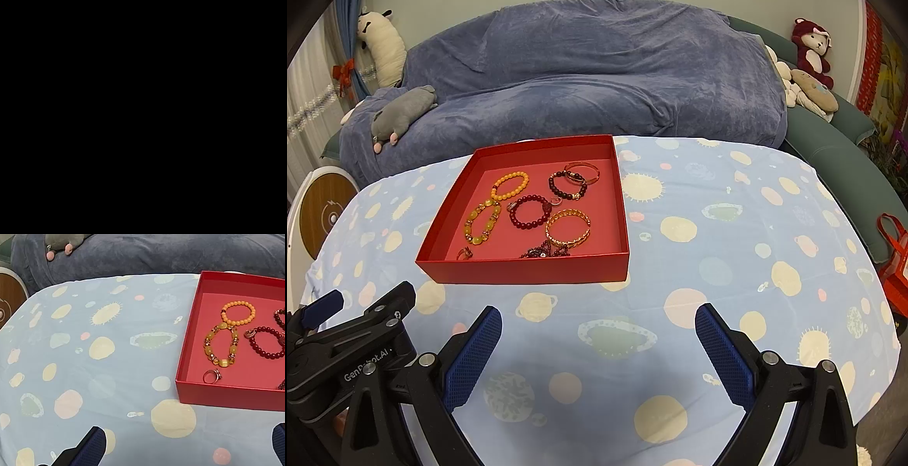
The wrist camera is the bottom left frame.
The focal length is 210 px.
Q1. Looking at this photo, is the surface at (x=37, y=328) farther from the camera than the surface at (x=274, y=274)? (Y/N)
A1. N

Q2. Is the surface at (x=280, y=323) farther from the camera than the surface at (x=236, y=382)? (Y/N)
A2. Y

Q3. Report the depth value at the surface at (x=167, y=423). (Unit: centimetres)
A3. 22.4

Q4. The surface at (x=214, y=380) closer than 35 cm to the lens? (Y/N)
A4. Y

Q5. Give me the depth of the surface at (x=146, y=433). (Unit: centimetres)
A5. 22.1

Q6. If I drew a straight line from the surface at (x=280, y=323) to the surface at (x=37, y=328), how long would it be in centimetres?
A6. 49.4

